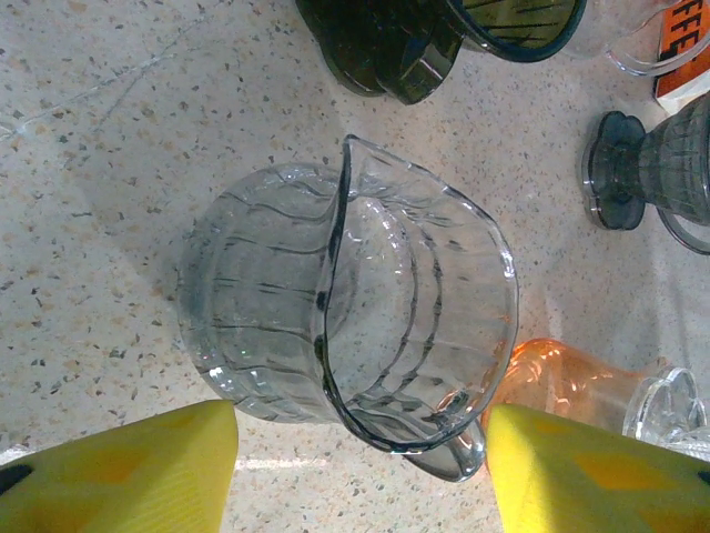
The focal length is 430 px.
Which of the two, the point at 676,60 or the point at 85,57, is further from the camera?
the point at 676,60

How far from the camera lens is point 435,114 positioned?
246 millimetres

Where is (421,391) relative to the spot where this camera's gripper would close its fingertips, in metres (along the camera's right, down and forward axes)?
(0.023, 0.012, 0.067)

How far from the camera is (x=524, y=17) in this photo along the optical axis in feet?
0.614

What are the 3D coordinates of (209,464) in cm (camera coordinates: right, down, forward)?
(-2.7, 3.6, 7.8)

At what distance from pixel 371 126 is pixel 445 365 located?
0.128 meters

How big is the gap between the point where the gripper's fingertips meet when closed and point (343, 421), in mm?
17

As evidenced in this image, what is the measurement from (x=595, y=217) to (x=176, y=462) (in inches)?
13.74

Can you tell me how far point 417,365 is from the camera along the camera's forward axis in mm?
176

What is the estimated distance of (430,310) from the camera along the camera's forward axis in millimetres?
181

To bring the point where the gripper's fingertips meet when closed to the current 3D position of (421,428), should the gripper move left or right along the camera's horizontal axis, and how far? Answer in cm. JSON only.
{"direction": "right", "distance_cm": 2.0}

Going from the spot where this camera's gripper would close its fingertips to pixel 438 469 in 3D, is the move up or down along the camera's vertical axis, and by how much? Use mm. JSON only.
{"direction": "down", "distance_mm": 42}

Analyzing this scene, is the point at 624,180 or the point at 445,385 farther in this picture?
the point at 624,180

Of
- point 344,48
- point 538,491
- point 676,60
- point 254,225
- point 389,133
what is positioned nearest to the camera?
point 538,491

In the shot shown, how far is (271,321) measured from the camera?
124mm

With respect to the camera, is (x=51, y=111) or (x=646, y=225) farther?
(x=646, y=225)

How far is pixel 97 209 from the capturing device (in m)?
0.158

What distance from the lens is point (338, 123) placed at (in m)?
0.212

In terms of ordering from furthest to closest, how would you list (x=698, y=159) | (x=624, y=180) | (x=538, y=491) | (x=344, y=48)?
(x=624, y=180) → (x=698, y=159) → (x=344, y=48) → (x=538, y=491)

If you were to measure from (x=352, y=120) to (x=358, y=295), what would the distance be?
89mm

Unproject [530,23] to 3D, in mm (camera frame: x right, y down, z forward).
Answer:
(76, -104, 184)

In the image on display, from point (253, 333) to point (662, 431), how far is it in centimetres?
21.0

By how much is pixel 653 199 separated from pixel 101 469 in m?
0.359

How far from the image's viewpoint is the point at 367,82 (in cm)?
20.5

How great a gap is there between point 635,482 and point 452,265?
0.340 feet

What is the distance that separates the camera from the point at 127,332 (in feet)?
0.542

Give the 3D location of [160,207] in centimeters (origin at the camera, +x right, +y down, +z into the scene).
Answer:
(-7.7, -2.3, 17.0)
